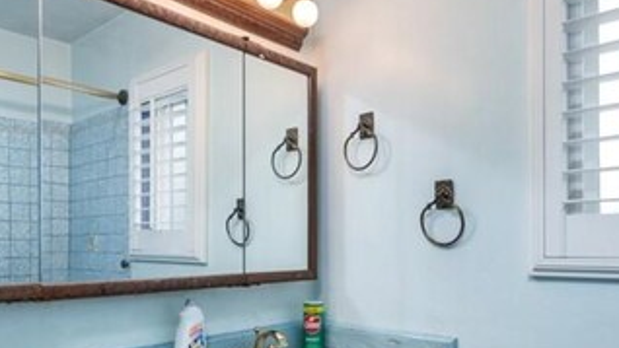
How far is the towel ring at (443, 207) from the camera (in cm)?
153.3
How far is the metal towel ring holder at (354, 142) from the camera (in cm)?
174.1
